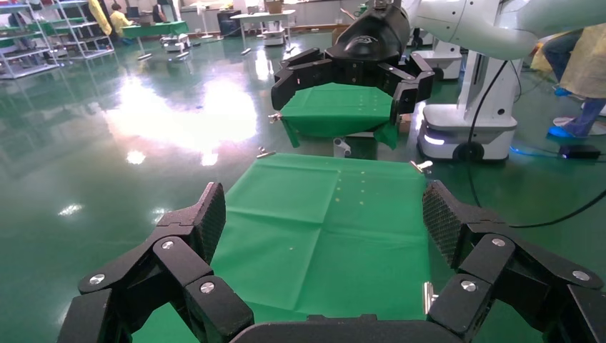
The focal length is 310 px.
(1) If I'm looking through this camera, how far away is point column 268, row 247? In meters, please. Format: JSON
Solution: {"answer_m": 0.73}
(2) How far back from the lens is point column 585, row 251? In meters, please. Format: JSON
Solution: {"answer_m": 1.28}
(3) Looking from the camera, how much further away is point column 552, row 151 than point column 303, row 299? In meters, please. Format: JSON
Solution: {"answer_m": 1.37}
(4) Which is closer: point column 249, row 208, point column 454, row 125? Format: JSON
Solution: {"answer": "point column 249, row 208"}
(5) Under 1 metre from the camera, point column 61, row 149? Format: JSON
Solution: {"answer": false}
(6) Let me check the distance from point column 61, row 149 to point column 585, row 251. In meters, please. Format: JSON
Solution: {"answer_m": 3.31}
